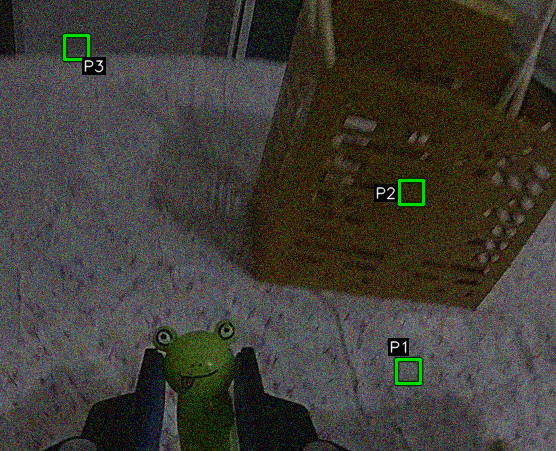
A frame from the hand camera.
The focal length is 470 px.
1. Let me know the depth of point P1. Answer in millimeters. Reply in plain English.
Somewhere near 238 millimeters.
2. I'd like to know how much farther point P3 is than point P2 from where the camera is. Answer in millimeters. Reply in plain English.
About 707 millimeters further away.
